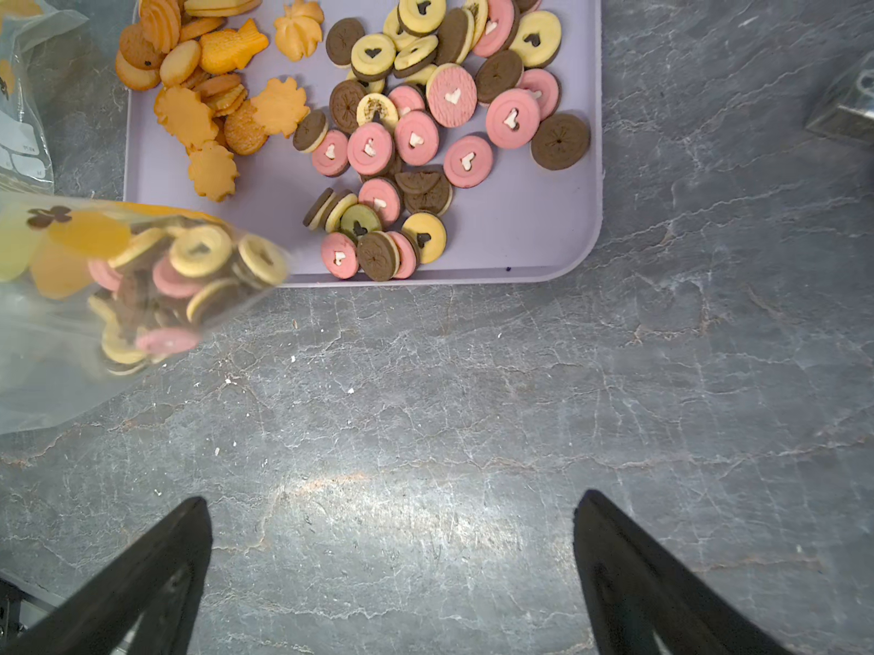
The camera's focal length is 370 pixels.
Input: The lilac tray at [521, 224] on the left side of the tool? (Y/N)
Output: N
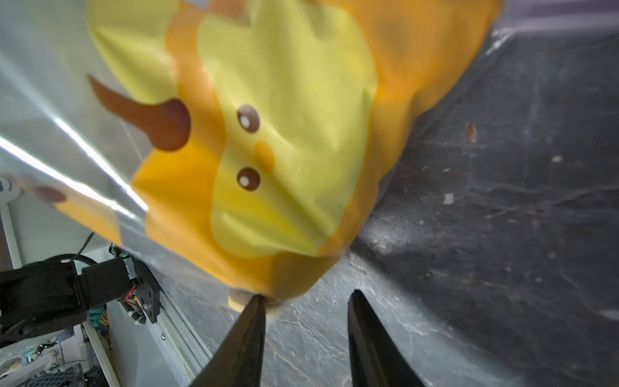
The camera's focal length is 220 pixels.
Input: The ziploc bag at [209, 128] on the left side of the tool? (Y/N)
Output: Y
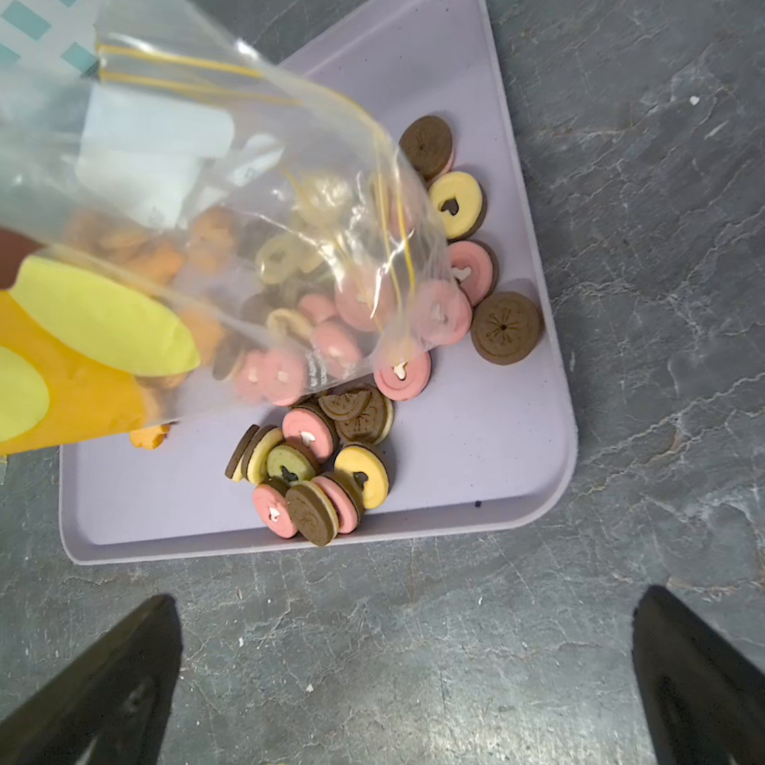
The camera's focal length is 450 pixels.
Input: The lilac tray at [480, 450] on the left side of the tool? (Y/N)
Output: N
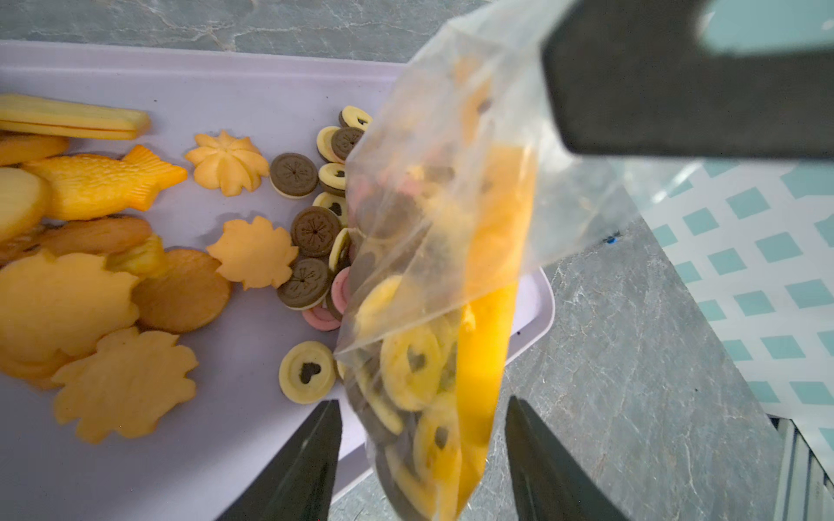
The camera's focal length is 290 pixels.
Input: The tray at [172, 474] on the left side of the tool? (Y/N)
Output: Y
